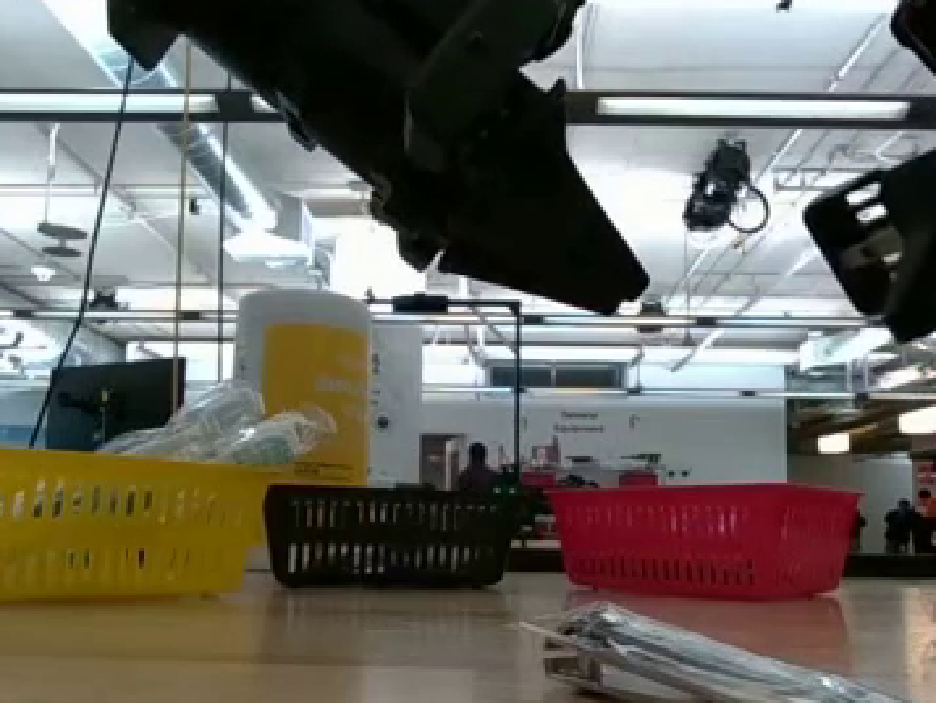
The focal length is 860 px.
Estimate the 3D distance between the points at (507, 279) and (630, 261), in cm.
6.0
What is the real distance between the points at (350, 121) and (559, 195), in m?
0.080
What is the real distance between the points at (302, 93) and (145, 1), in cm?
6.6
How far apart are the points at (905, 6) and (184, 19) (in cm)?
24.9
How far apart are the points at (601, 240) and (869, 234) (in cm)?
12.3
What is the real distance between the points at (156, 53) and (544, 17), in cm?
17.3
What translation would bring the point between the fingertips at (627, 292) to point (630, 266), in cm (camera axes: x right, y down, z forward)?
-0.3, -0.6, -2.3
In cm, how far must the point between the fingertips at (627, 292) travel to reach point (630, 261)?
2.5
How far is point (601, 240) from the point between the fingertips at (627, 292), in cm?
3.5
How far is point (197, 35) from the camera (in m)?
0.314
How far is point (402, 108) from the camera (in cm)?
23.8
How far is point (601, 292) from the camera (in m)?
0.352
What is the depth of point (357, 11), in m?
0.299
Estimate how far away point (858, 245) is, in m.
0.349
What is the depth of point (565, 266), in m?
0.305
